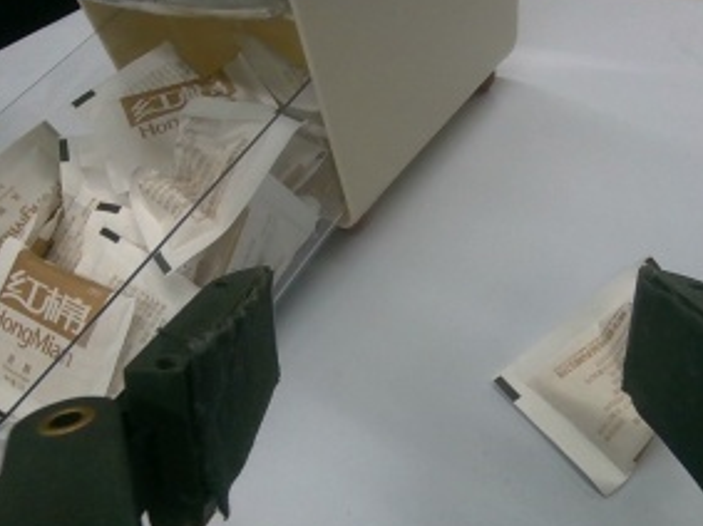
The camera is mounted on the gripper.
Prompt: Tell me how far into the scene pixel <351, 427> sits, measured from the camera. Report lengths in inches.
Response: roughly 7.0 inches

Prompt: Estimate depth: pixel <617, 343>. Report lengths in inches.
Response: roughly 6.7 inches

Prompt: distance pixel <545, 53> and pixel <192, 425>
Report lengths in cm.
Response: roughly 31.0 centimeters

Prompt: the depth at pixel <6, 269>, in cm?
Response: roughly 18.9 centimeters

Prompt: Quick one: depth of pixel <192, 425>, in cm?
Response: roughly 6.9 centimeters

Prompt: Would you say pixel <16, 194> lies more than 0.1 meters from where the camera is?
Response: yes

